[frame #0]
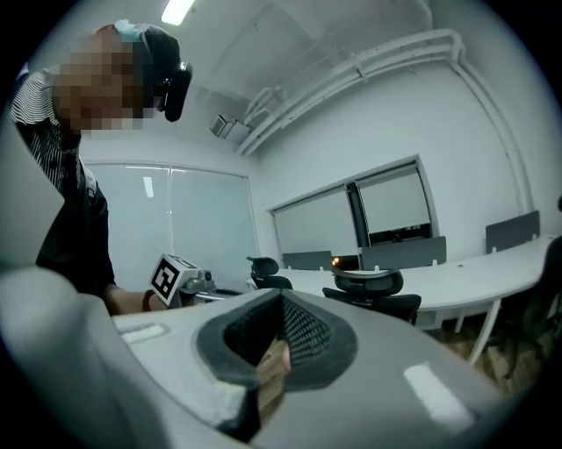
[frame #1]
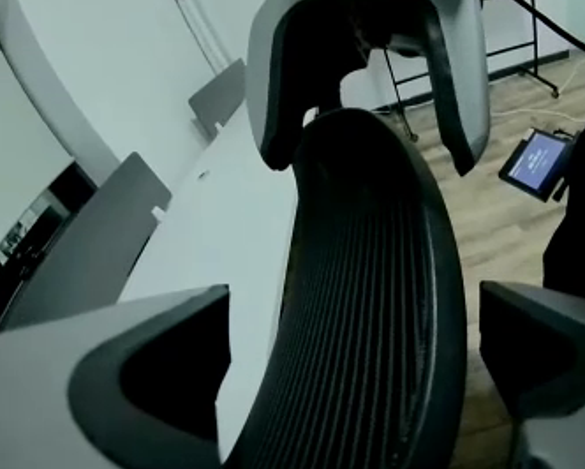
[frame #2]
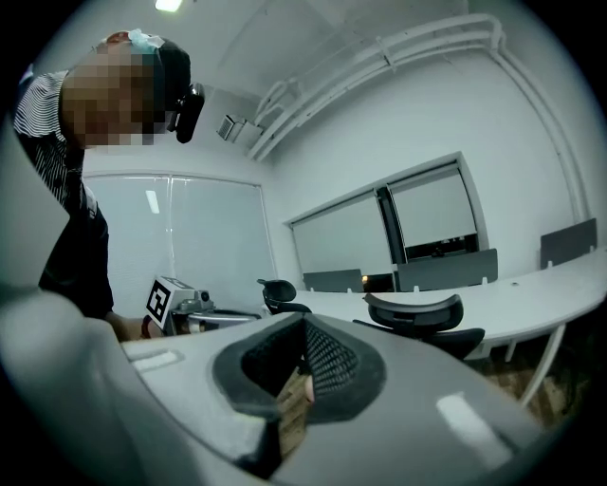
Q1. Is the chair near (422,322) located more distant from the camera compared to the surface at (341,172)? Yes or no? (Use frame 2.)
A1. No

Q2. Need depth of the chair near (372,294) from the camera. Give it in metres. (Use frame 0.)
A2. 0.48 m

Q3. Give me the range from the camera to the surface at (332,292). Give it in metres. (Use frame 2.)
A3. 1.59 m

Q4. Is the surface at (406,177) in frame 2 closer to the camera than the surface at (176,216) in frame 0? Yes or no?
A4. Yes

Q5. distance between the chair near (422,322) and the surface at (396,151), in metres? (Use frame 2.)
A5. 1.38 m

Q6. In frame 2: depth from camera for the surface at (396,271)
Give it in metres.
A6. 1.27 m

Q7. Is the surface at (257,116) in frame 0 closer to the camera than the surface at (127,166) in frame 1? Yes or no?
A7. No

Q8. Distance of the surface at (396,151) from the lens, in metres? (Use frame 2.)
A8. 1.04 m

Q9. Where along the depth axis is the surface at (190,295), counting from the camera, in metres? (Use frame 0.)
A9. 0.17 m

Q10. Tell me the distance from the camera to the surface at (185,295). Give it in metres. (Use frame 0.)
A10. 0.17 m

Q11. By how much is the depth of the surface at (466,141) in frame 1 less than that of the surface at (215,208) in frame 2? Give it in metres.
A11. 1.40 m

